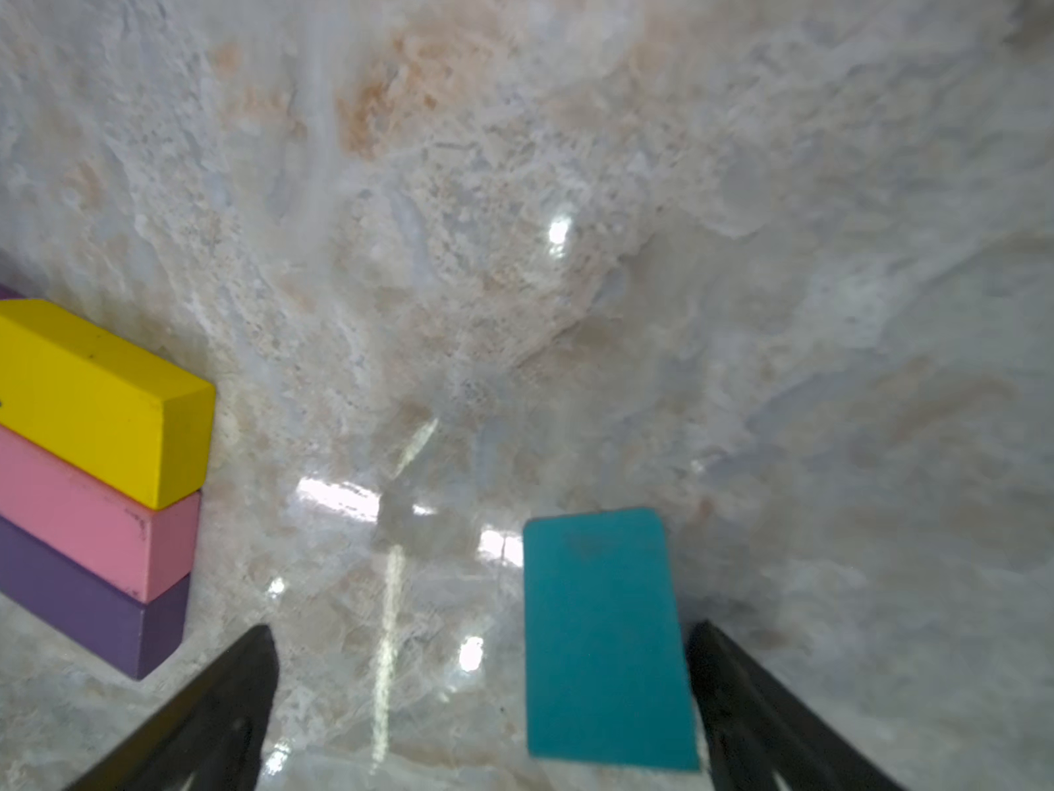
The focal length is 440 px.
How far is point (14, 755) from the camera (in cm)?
19.5
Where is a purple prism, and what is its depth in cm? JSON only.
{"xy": [133, 633], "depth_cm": 12.6}
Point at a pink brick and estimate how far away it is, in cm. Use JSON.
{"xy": [129, 542], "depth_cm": 11.7}
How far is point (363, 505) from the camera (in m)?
0.114
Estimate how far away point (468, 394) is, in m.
0.099
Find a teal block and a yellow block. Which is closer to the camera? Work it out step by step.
Teal block: pixel (607, 673), depth ≈ 8.1 cm
Yellow block: pixel (72, 385), depth ≈ 10.9 cm
Comparison: 8.1 < 10.9
Closer: teal block
